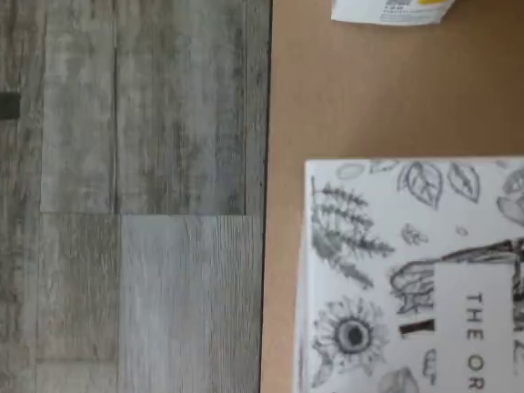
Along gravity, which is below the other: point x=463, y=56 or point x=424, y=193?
Point x=463, y=56
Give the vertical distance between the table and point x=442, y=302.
185 mm
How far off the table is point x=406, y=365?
185 mm
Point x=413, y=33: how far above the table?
0 mm
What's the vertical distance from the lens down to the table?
291 mm
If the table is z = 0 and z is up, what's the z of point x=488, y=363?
185 mm
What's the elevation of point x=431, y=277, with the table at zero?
185 mm
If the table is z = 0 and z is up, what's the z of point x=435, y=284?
185 mm
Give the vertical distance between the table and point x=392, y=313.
185 mm
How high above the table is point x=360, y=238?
185 mm
